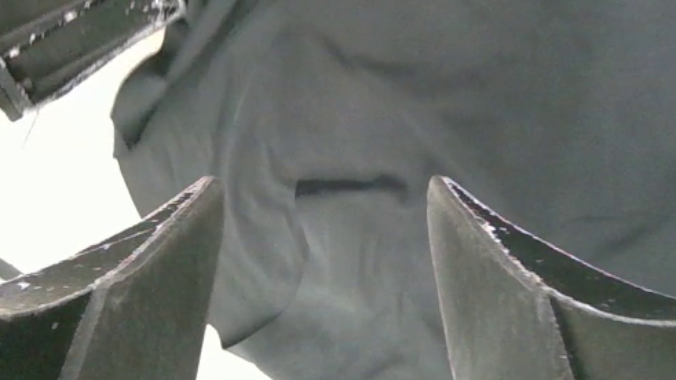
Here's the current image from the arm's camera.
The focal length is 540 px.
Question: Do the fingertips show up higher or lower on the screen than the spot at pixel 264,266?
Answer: higher

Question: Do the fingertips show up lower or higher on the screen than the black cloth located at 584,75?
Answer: lower

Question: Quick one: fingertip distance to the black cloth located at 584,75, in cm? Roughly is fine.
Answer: roughly 10cm

